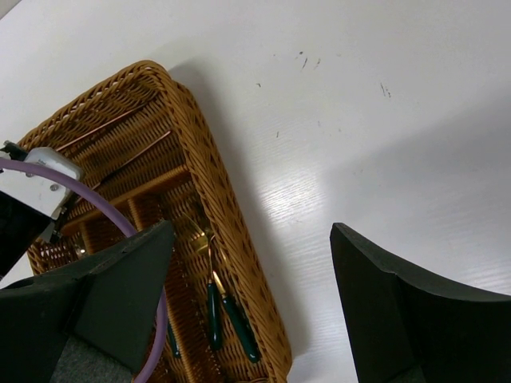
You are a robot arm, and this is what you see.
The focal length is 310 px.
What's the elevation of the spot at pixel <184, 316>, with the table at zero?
It's 38 mm up.

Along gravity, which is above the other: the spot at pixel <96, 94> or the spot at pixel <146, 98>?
It's the spot at pixel <96, 94>.

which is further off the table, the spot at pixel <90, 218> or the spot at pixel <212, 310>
It's the spot at pixel <90, 218>.

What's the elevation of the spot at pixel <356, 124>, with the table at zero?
It's 0 mm up.

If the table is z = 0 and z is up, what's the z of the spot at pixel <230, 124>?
Its height is 0 mm.

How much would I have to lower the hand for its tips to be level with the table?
I'd estimate 199 mm.

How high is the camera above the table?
It's 336 mm up.

